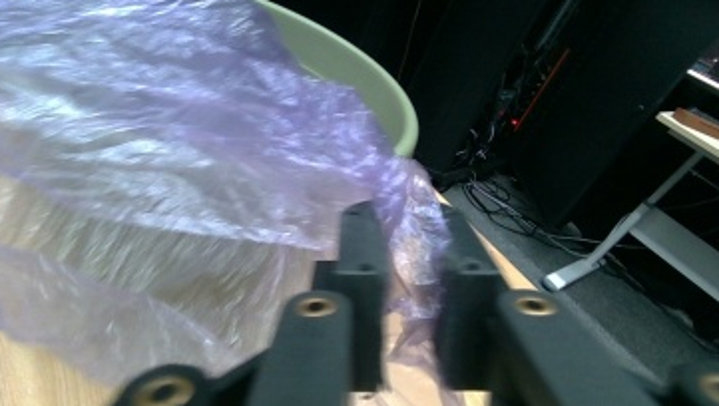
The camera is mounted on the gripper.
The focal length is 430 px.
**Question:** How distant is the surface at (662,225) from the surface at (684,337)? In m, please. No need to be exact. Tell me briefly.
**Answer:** My estimate is 0.5 metres.

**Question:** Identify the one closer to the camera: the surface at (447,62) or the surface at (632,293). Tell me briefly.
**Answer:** Looks like the surface at (447,62).

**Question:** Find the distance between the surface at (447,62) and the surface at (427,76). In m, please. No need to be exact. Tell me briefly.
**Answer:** Straight line: 0.1 metres.

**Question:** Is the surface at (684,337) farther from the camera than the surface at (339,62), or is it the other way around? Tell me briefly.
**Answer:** I'd go with the surface at (684,337).

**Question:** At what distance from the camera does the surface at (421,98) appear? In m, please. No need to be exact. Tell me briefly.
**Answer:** That's 1.7 metres.

